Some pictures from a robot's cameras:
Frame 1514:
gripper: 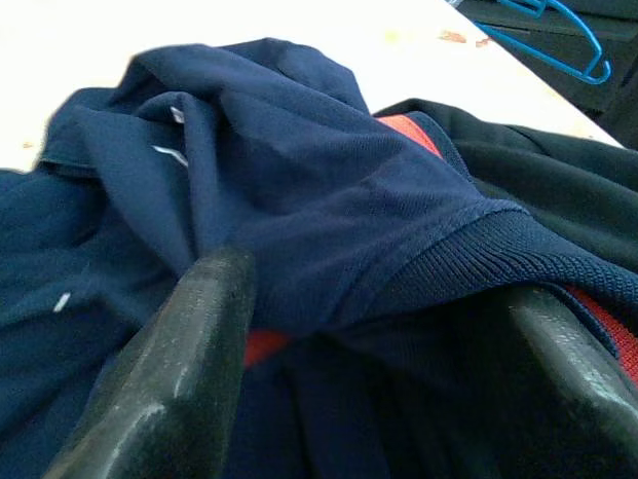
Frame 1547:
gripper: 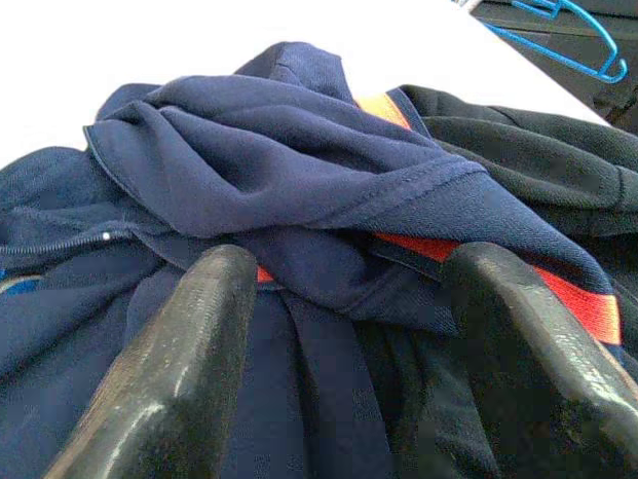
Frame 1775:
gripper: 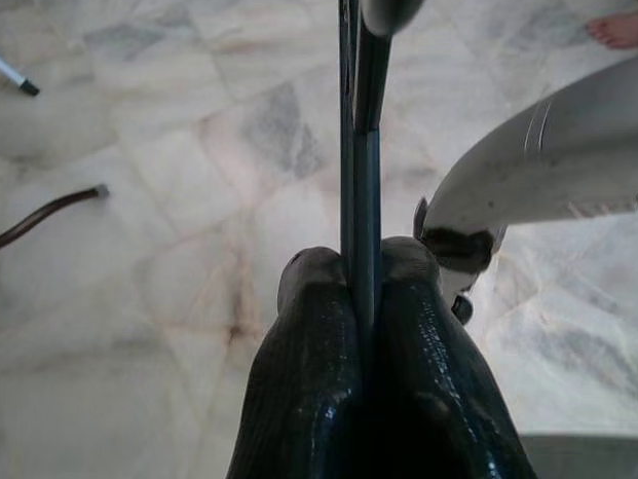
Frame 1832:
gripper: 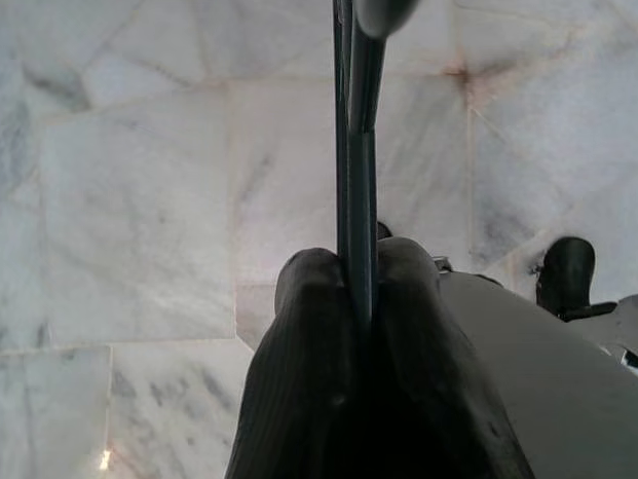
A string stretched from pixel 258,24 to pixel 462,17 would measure 301mm.
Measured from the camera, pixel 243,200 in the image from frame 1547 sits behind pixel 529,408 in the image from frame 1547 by 64mm.
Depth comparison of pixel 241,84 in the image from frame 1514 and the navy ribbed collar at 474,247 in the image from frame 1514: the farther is pixel 241,84 in the image from frame 1514.
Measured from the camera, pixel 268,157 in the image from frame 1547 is 133mm away.
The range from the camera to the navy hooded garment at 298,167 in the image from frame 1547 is 127mm.
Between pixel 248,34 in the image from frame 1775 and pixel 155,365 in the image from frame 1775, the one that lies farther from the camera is pixel 248,34 in the image from frame 1775.
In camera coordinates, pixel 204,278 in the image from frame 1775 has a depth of 838mm.
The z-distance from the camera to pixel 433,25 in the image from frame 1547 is 470mm.
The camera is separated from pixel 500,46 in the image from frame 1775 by 1036mm.
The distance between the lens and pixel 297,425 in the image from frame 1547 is 117mm.
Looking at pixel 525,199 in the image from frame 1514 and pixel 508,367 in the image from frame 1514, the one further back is pixel 525,199 in the image from frame 1514.
